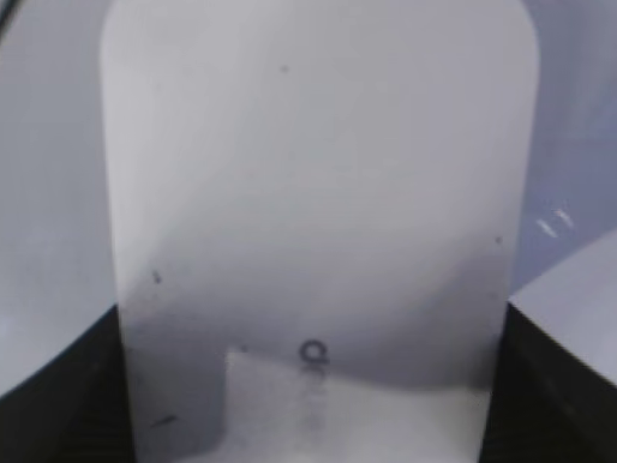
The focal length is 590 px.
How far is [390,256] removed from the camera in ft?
0.300

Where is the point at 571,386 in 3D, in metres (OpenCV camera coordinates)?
(0.036, 0.021, 0.082)

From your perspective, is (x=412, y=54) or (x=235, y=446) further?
(x=235, y=446)

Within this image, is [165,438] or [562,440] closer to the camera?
[562,440]

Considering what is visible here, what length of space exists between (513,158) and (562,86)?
42 mm

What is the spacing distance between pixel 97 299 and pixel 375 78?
8.5 cm

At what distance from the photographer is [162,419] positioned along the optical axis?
10.1 cm

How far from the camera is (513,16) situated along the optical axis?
81 mm

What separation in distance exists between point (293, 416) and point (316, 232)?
33 mm

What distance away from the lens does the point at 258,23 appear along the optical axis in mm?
81

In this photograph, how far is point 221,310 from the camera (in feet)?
0.307

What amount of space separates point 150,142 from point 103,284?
58 millimetres

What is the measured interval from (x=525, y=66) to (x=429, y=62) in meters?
0.014

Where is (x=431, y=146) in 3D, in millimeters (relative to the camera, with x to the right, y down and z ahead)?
(18, -12, 86)

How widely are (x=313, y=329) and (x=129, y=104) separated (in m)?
0.044

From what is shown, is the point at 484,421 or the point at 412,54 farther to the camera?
the point at 484,421

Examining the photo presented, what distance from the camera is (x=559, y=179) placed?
127 millimetres

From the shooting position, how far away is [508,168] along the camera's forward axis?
0.287 ft

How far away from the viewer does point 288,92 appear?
0.083 metres

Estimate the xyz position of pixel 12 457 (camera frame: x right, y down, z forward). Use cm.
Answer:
(-3.2, 2.5, 6.7)

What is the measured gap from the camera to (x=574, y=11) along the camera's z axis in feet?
0.367
